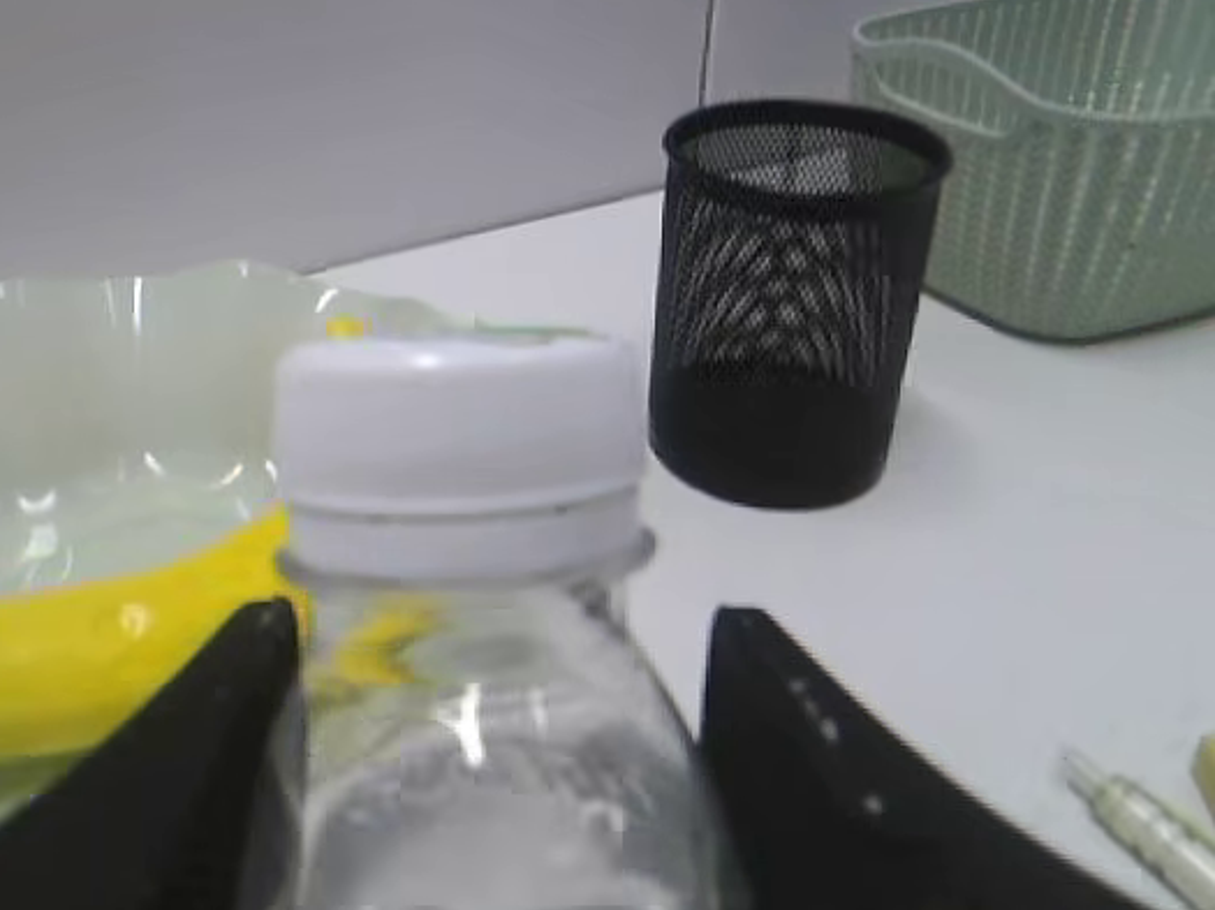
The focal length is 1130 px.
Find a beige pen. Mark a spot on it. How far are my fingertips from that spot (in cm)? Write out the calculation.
Where the fingertips would meet: at (500, 718), depth ≈ 12.0 cm
Beige pen: at (1135, 818), depth ≈ 24.4 cm
Ahead = object depth − fingertip depth = 24.4 − 12.0 = 12.4 cm
Right of the fingertips ≈ 13.8 cm
Down from the fingertips ≈ 5.8 cm
Total distance = √(ahead² + right² + down²) = √(12.4² + 13.8² + 5.8²) = 19.4 cm
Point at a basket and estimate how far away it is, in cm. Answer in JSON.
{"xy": [1047, 75], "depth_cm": 54.1}
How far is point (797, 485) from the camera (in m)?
0.341
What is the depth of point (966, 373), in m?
0.413
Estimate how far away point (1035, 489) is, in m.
0.353
